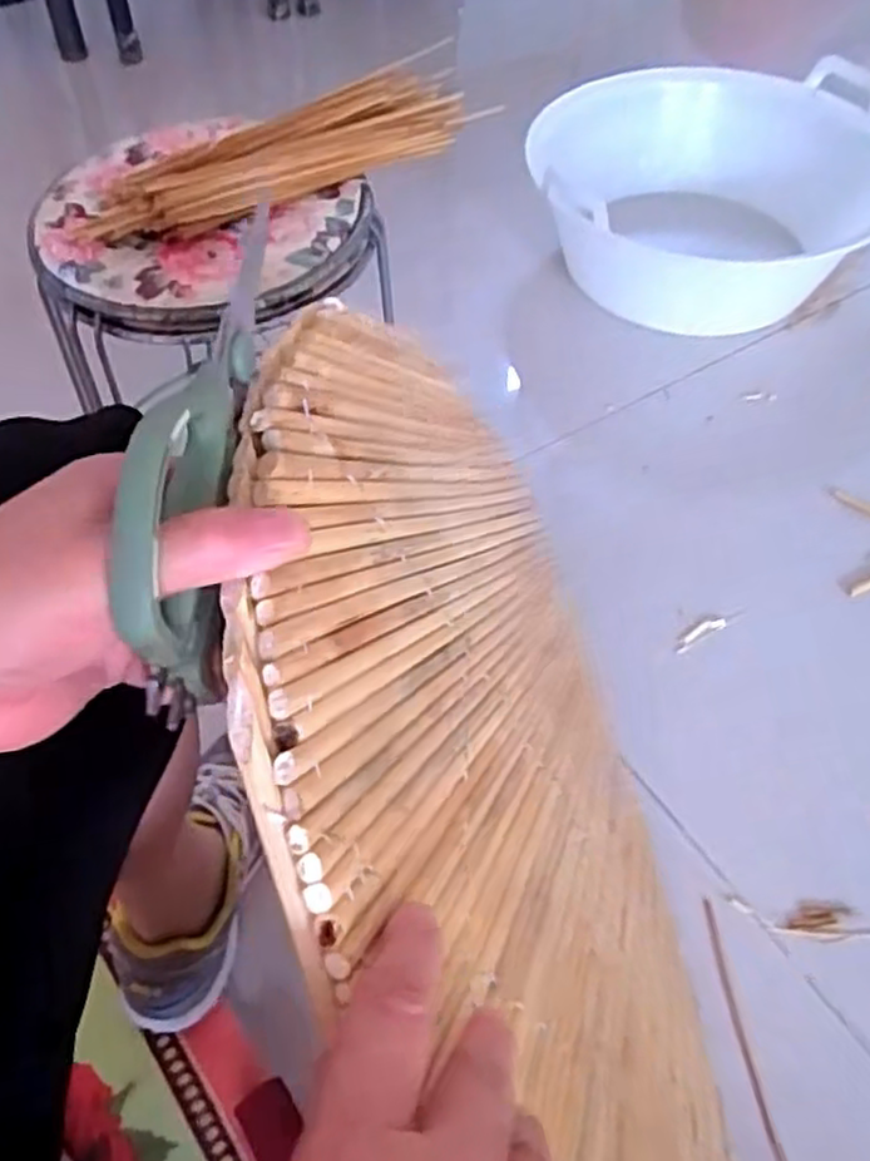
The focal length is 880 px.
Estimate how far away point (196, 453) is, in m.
0.269
